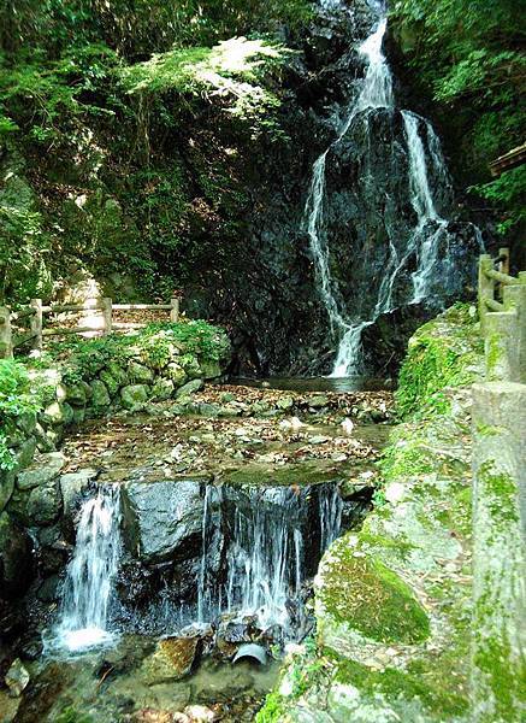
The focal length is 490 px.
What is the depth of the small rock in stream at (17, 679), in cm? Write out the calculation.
Opposite edges: (24, 666), (9, 693)
Physical span ≈ 30.8 cm
Span in pixels = √((24 − 9)² + (693 − 666)²) = 31 px
Depth = focal length × physical span / span in pixels = 490 × 30.8 / 31 = 486.8 cm
